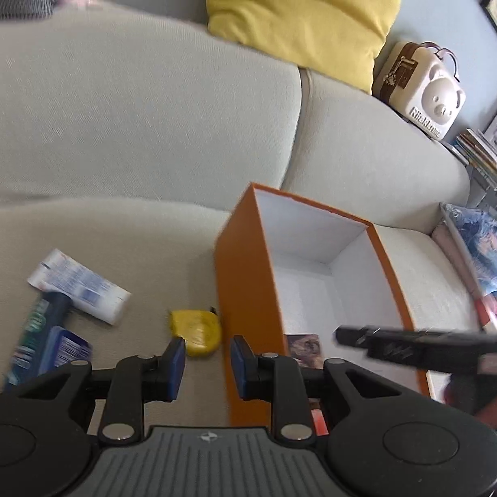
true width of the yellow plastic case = 5.6 cm.
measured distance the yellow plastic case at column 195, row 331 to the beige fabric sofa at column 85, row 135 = 32.8 cm.
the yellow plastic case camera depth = 32.1 cm.
